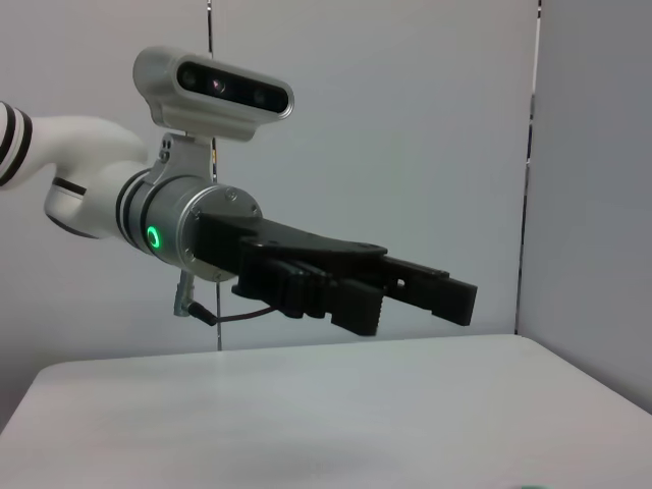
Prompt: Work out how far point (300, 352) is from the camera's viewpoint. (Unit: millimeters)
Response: Around 751 millimeters.

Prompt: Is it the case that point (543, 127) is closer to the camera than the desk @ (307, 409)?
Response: Nope

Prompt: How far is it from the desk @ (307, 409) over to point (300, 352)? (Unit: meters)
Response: About 0.151 meters apart.

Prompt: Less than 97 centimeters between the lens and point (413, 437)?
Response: Yep

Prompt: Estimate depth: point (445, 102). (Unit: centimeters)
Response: It's roughly 76.9 centimeters from the lens.

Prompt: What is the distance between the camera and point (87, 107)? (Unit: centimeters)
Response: It's roughly 67.5 centimeters from the lens.

